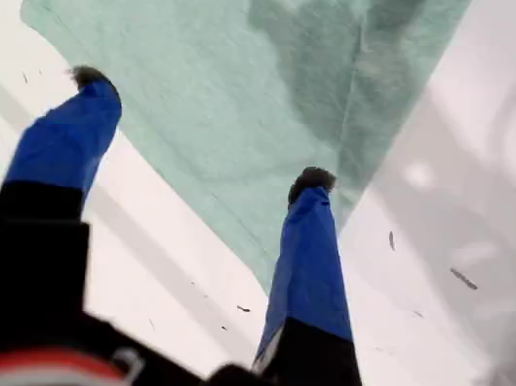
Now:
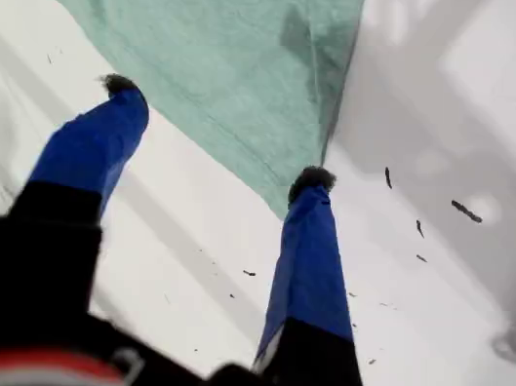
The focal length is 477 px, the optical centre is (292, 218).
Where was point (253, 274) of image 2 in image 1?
[247, 310]
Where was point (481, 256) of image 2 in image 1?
[475, 316]
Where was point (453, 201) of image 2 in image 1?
[451, 269]
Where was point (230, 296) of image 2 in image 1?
[223, 328]
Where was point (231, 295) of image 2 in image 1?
[224, 327]
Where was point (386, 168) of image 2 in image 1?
[391, 232]
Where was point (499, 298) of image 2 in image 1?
[488, 352]
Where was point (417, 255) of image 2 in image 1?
[415, 311]
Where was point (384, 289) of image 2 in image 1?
[381, 335]
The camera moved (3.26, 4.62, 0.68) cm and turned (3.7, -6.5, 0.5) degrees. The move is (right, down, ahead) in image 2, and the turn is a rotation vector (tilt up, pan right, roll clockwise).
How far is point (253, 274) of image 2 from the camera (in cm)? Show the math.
Match in image 1: (247, 310)
Lens distortion: small
With the camera's turn undone = (247, 310) rotated by (-3.7, 6.5, -0.5) degrees = (302, 342)
Disparity in y = 342 - 274 = 68 px
Pixels from centre = 342 - 218 = 124 px
Depth = (focal length * move down - pixels from centre * move ahead) / disparity = (477 * 4.62 - 124 * 0.68) / 68 = (2203.74 - 84.32) / 68 = 2119.42 / 68 = 31.2 cm
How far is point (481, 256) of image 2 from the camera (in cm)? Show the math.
Match in image 1: (475, 316)
Lens distortion: small
With the camera's turn undone = (475, 316) rotated by (-3.7, 6.5, -0.5) degrees = (545, 353)
Disparity in y = 353 - 256 = 97 px
Pixels from centre = 353 - 218 = 135 px
Depth = (focal length * move down - pixels from centre * move ahead) / disparity = (477 * 4.62 - 135 * 0.68) / 97 = (2203.74 - 91.8) / 97 = 2111.94 / 97 = 21.8 cm
